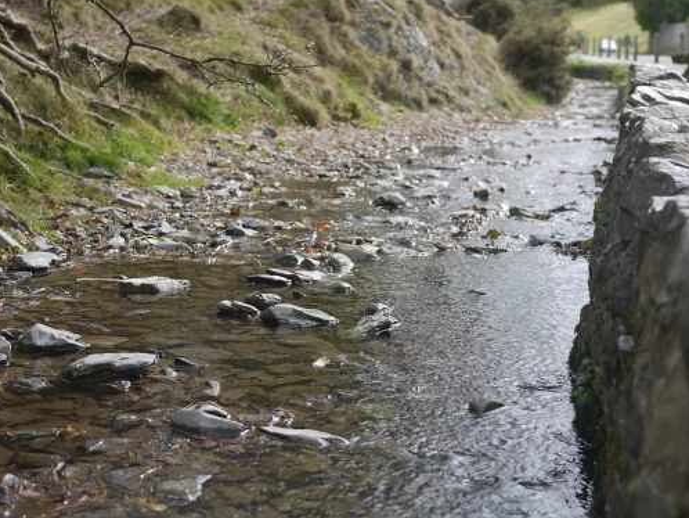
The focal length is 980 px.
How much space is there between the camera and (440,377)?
418cm

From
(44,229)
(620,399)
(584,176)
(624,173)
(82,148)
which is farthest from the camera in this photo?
(584,176)

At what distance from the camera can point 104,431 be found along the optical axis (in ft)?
11.3

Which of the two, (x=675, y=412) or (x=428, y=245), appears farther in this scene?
(x=428, y=245)

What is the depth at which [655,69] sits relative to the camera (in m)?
10.3

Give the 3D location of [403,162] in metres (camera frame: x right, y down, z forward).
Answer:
(0.74, -1.20, 12.32)

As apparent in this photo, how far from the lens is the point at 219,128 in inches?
487

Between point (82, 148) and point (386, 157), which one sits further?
point (386, 157)

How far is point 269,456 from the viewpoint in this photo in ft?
10.8

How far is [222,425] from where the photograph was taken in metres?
3.49

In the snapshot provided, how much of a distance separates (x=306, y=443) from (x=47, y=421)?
94 centimetres

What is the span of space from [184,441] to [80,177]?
513 centimetres

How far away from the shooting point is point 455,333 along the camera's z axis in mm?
4867

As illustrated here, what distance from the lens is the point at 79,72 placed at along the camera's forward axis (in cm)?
1001

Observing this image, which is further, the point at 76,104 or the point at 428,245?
the point at 76,104

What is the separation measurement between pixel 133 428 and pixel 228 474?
0.52 m

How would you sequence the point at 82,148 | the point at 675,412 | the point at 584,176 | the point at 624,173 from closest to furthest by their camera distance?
the point at 675,412
the point at 624,173
the point at 82,148
the point at 584,176

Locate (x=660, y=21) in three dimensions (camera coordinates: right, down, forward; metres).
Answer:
(18.02, -13.52, 56.20)

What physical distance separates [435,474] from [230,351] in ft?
4.90

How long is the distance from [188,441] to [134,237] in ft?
12.1

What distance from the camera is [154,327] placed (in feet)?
15.6

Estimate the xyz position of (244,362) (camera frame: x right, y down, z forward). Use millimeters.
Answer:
(-438, 450, 4283)

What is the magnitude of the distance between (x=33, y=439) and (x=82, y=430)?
0.17 m
